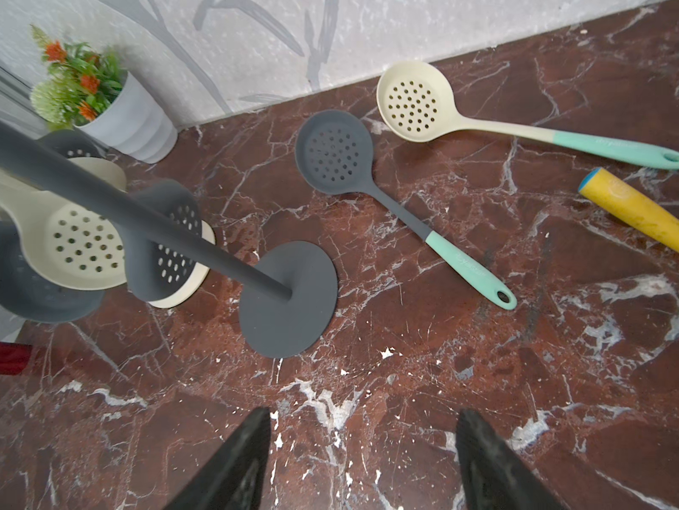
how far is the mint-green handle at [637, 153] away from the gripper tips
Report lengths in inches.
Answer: 13.9 in.
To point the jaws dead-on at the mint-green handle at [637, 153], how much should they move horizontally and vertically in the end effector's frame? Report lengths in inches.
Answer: Right by 10.4 in and up by 1.9 in.
